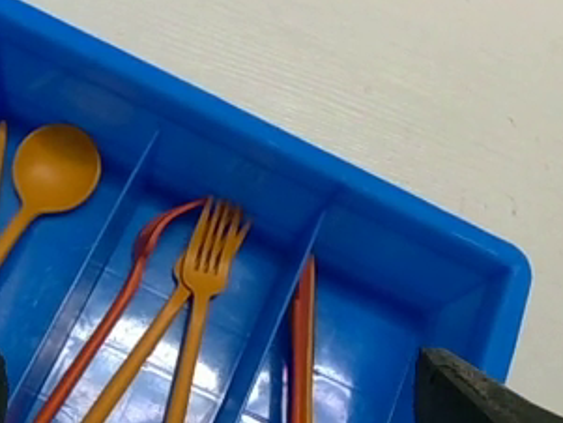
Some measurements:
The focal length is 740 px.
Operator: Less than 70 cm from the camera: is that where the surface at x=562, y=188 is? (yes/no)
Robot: yes
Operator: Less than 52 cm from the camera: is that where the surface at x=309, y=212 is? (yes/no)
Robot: yes
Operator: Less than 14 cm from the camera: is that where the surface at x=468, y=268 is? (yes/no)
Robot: no
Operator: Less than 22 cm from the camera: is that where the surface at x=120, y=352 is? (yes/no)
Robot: no
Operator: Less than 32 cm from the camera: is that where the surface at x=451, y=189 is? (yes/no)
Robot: no
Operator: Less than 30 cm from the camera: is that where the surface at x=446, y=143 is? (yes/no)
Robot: no
